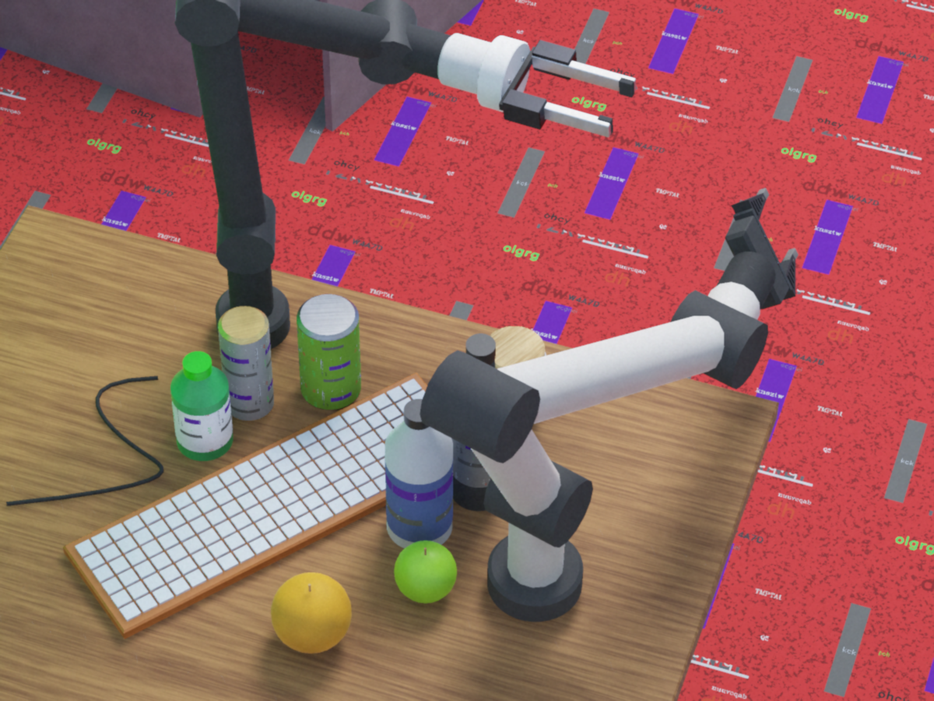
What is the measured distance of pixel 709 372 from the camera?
109.01 inches

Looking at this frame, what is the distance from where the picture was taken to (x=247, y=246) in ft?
9.506

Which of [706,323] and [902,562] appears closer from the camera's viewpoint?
[706,323]

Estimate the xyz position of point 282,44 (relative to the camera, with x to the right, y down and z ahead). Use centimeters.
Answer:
(-30.8, -51.1, 456.9)

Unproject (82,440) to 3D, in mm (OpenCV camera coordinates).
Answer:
(-413, 96, 2938)

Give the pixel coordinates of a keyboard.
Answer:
(243,514)

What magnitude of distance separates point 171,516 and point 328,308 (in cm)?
27.4

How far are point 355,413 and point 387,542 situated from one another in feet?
0.540

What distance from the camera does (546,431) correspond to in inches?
116.19

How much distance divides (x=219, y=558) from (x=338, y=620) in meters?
0.171

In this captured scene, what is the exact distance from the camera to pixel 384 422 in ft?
9.630

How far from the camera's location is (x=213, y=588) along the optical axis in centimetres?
279.8

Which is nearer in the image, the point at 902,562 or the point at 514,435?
the point at 514,435

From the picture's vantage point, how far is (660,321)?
416.8 centimetres

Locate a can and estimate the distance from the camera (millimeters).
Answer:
(247, 362), 2879 millimeters

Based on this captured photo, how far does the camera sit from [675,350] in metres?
2.673

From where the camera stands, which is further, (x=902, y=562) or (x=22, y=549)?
(x=902, y=562)

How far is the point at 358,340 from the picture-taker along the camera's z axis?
2915mm

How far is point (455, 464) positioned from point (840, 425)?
132.1 centimetres
